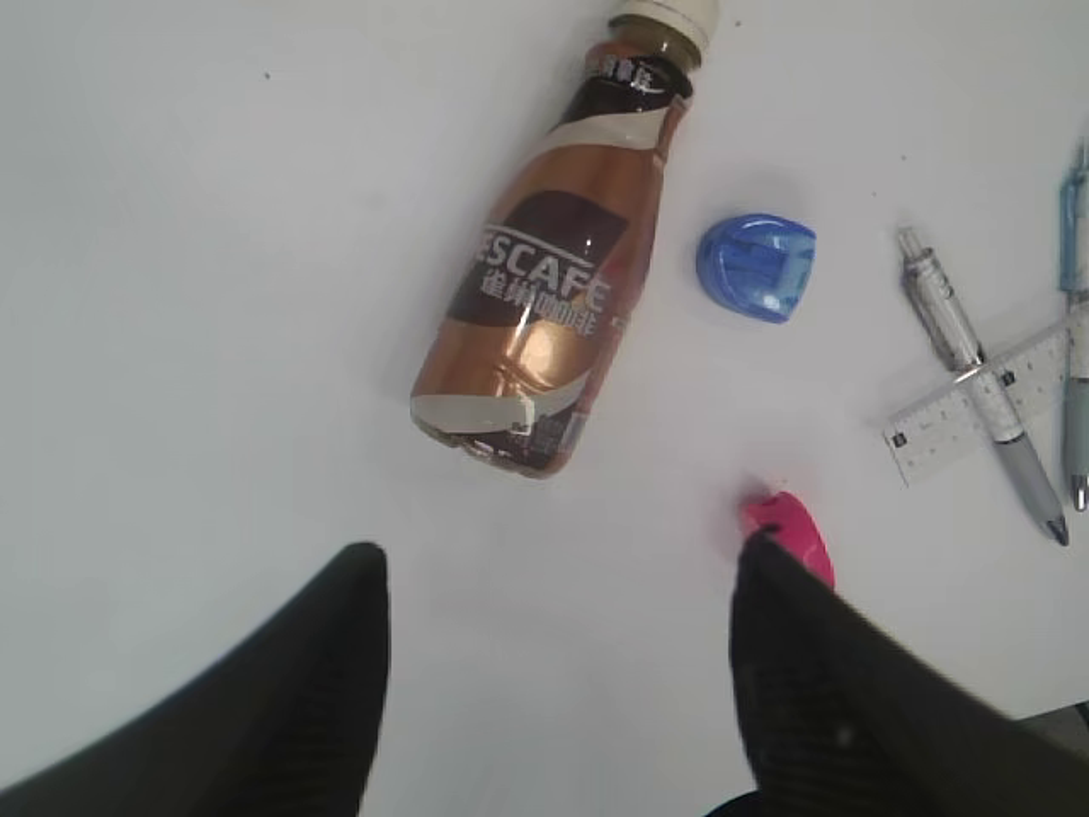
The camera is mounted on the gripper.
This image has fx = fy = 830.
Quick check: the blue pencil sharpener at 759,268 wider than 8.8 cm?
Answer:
no
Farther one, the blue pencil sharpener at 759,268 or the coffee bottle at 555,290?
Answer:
blue pencil sharpener
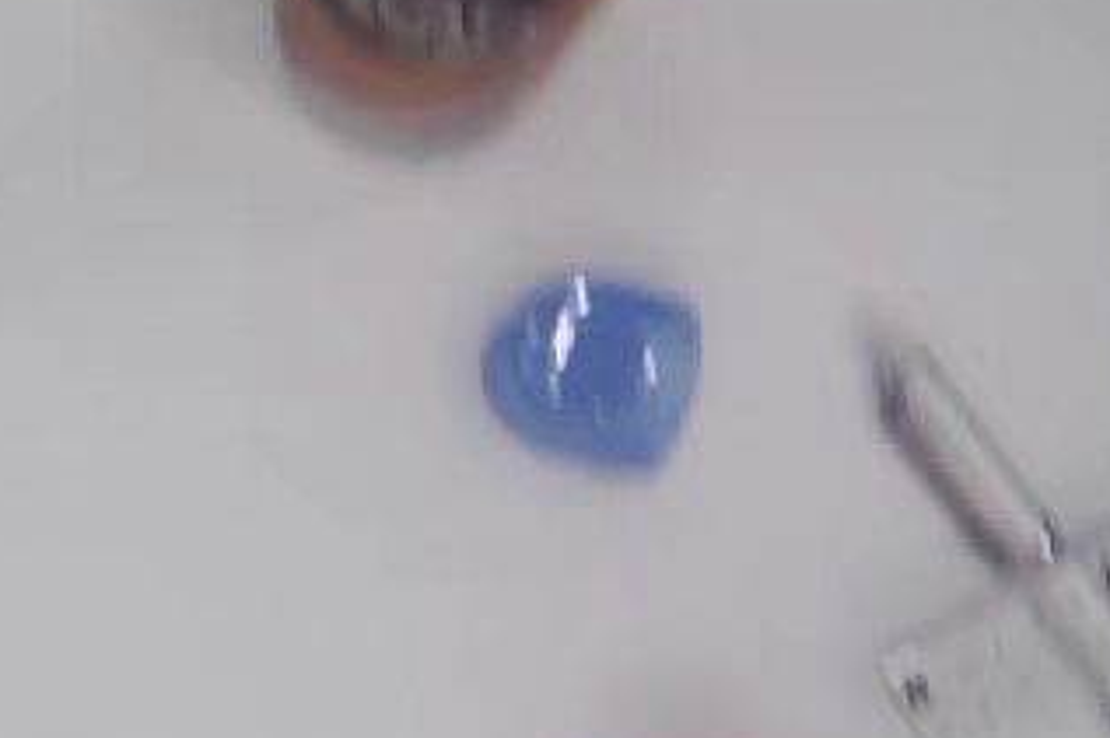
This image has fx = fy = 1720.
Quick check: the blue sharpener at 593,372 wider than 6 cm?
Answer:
no
